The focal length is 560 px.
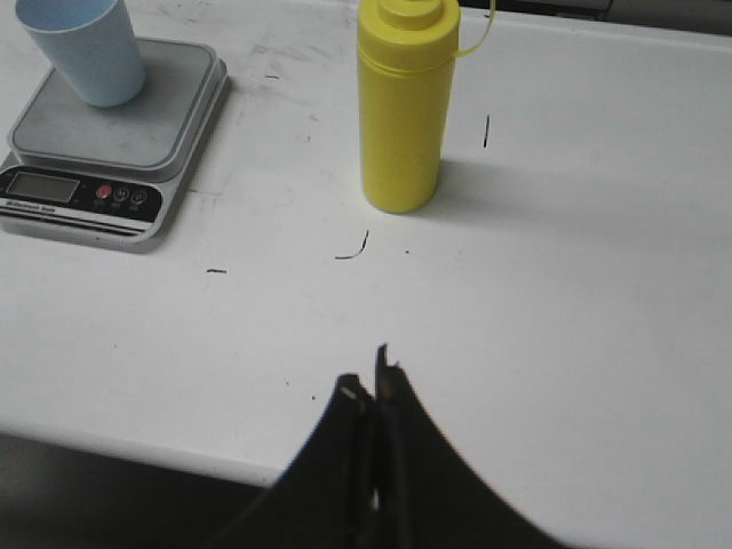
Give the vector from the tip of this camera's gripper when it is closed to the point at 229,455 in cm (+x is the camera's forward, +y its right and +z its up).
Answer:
(24.0, -8.7, -9.1)

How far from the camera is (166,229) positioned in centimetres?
44.9

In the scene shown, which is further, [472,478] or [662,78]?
[662,78]

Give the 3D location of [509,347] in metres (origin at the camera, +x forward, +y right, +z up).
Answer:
(0.393, 0.102, -0.060)

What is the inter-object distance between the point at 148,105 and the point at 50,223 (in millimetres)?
122

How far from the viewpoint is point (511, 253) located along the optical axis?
0.434m

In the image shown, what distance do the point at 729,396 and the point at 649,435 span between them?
0.064 metres

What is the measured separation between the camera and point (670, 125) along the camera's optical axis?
1.643 feet

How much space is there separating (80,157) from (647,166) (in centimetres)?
46.1

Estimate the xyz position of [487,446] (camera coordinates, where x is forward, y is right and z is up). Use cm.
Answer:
(35.8, 7.9, -11.7)

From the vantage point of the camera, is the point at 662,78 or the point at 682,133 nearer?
the point at 682,133

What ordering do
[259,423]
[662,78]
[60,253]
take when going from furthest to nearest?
[662,78] > [60,253] > [259,423]

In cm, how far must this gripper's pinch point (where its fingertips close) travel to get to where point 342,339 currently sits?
28.4

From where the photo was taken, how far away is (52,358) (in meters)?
0.394

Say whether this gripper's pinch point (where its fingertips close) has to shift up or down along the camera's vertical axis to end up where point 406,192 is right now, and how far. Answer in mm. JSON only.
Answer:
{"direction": "up", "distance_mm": 85}

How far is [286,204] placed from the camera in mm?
462

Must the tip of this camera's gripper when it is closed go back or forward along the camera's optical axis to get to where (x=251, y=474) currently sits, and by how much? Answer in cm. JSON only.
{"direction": "forward", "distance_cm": 23.8}

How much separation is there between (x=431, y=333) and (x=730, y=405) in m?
0.197

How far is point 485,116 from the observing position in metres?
0.511

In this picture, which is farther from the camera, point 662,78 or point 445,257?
point 662,78

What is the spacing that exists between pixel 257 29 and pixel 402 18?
308mm

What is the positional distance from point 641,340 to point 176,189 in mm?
372

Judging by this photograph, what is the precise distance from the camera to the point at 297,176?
477mm

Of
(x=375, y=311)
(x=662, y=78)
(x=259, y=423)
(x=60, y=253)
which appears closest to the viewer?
(x=259, y=423)

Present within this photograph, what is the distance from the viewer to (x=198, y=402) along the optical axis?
1.232ft

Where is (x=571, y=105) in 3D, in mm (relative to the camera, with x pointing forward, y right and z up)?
(516, 190, 141)

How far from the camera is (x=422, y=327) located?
1.322 feet
